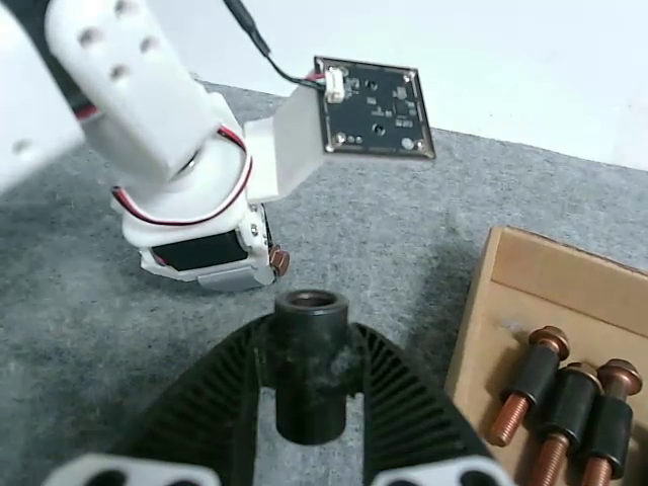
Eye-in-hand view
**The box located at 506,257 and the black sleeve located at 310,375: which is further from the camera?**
box

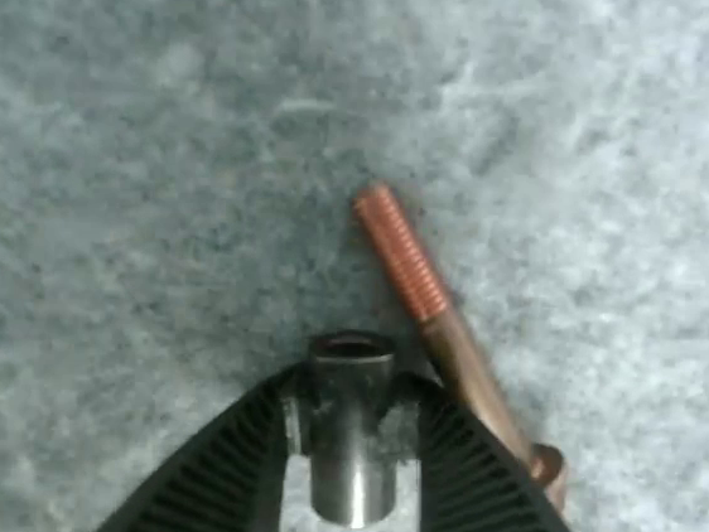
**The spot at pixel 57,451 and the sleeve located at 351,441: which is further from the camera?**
spot at pixel 57,451

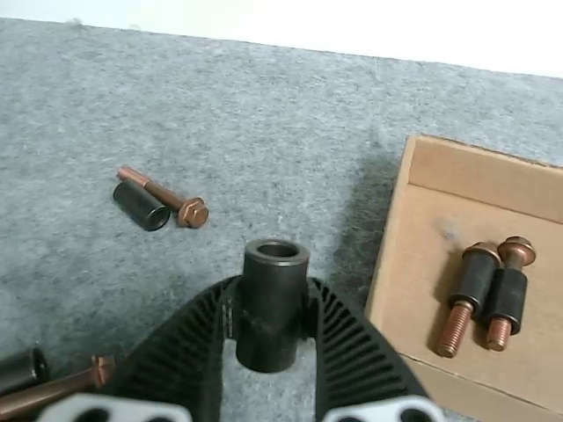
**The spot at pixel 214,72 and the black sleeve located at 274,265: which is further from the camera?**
spot at pixel 214,72

